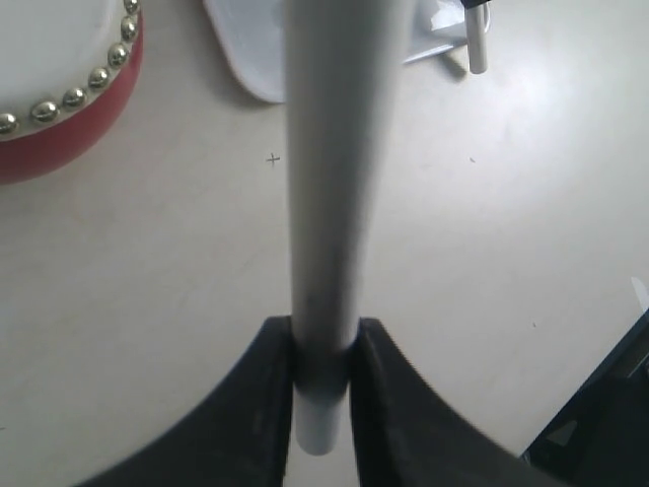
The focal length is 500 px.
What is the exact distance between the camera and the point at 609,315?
0.508 metres

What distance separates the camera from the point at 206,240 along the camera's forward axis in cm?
30.7

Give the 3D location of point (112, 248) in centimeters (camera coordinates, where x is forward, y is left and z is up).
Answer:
(28.0, 11.8, -1.5)

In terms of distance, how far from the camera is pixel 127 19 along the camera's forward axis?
19.0cm

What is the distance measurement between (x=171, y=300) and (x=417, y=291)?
187 mm

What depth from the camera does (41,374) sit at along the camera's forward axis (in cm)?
25.8

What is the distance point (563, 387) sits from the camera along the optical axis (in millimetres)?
463

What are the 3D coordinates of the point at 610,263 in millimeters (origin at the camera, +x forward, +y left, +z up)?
(517, -295, -44)

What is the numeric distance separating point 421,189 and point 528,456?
254 millimetres

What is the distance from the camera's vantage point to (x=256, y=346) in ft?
0.322

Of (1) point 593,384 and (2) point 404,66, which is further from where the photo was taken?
(1) point 593,384

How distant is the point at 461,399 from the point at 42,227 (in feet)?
1.060

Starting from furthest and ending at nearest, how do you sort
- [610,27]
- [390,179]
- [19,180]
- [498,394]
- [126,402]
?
[610,27] → [498,394] → [390,179] → [126,402] → [19,180]

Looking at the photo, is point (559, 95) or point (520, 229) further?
point (559, 95)

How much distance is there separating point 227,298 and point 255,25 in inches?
7.10

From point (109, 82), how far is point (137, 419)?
18.7cm

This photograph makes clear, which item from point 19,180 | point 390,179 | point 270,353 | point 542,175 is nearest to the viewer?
point 270,353

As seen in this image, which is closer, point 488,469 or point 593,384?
point 488,469

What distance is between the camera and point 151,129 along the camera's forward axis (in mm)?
296

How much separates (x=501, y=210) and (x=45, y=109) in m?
0.371

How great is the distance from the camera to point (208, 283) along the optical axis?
305 mm

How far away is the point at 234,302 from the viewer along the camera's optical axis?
0.313 metres

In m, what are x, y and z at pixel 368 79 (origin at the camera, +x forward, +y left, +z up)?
(0.061, -0.006, 0.017)
